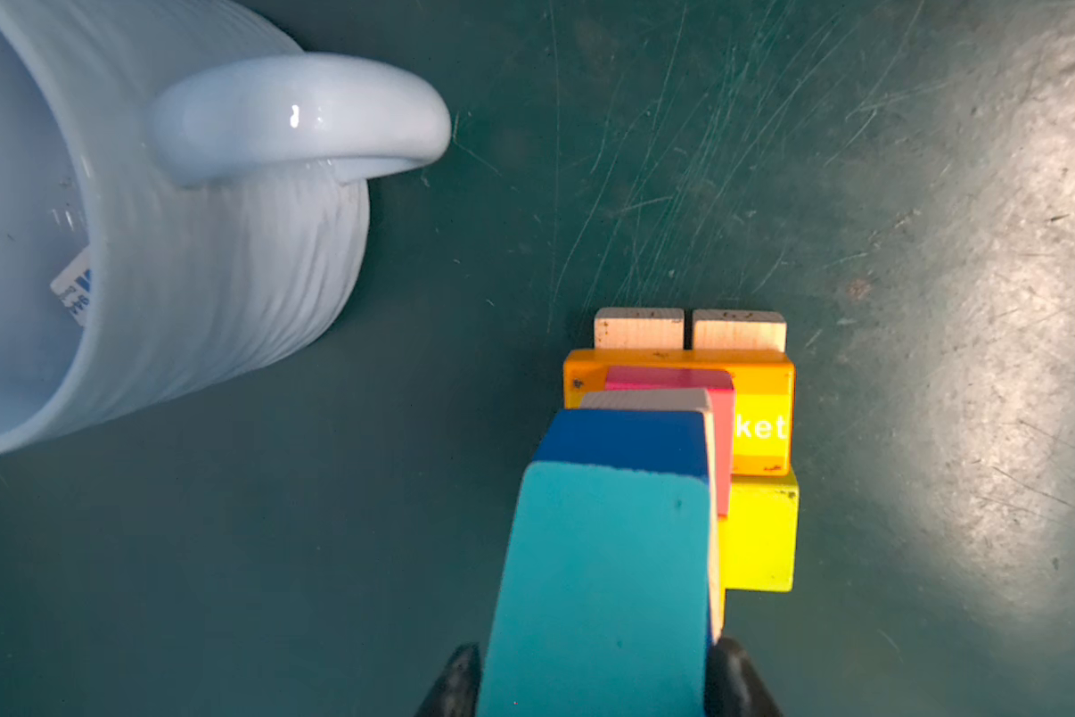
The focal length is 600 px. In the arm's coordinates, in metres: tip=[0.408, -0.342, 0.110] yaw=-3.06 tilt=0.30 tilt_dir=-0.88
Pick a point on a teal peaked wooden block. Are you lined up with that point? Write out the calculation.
Teal peaked wooden block: pixel (600, 597)
Going straight down, the gripper lands at: (586, 676)
Error right in the picture ~ 0.003 m
Error up in the picture ~ 0.017 m
Picture right, in the arm's axes = (cos(yaw), sin(yaw)) = (cos(-3.06), sin(-3.06)) = (-0.997, -0.082)
Picture up, in the arm's axes = (-sin(yaw), cos(yaw)) = (0.082, -0.997)
Move = error right * picture right + error up * picture up = 0.003 * (-0.997, -0.082) + 0.017 * (0.082, -0.997) = (-0.002, -0.017) m
New position = tip + move = (0.408, -0.342) + (-0.002, -0.017) = (0.406, -0.359) m
Length of the move = sqrt((-0.002)**2 + (-0.017)**2) = 0.017 m
Lined up (within 0.02 m)? 0.017 < 0.02, so yes
